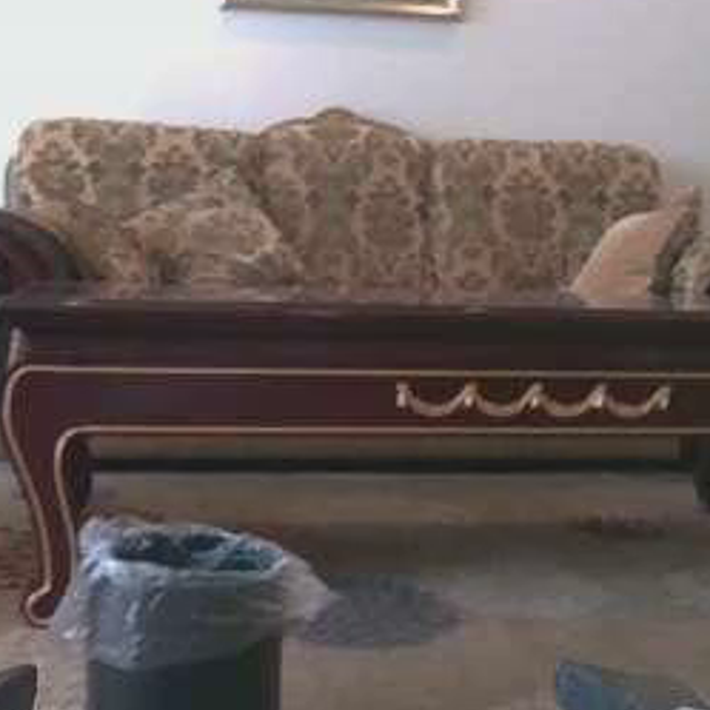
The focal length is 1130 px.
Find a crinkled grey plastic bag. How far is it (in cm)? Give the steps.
Location: (163, 591)
Opposite edges: (69, 589), (321, 609)
Size in the image = √((321 − 69)² + (609 − 589)²) = 253 px
Physical size ≈ 26.6 cm
Distance = focal length × physical size ÷ size in the image = 1130 × 26.6 ÷ 253 = 118.8 cm
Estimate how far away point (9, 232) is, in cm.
275.3
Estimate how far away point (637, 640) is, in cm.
173.2
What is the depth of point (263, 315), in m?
1.66
